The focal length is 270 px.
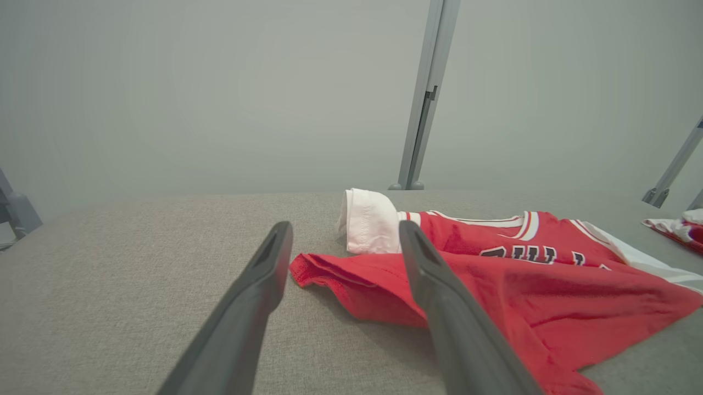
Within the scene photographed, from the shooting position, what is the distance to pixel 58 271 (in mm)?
256

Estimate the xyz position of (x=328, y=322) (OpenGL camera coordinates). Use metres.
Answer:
(-0.020, -0.093, -0.223)

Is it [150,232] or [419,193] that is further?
[419,193]

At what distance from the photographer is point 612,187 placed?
0.962 metres

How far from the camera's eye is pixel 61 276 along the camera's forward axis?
0.251 m

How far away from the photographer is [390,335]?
0.712 ft

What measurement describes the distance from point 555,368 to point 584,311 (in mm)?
71

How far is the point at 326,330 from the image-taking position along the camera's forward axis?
21.7 cm

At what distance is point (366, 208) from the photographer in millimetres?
252

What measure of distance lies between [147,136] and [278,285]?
700mm

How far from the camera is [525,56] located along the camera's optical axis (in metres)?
0.664

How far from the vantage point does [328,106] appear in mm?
638

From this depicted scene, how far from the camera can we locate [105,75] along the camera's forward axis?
0.520m

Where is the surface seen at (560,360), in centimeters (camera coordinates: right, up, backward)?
(15.6, -11.3, -19.5)

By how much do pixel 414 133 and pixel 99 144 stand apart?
0.750m

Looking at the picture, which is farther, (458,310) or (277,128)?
(277,128)

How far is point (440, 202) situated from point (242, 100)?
0.481m

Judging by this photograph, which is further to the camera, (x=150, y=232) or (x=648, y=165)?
(x=648, y=165)

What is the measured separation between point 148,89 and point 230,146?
19.4cm

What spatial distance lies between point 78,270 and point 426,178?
2.471 ft

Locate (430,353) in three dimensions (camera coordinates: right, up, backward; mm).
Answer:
(61, -112, -207)

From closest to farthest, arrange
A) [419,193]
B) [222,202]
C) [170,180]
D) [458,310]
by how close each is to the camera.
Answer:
[458,310] < [222,202] < [419,193] < [170,180]

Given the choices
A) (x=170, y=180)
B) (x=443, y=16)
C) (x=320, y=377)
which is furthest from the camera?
(x=170, y=180)
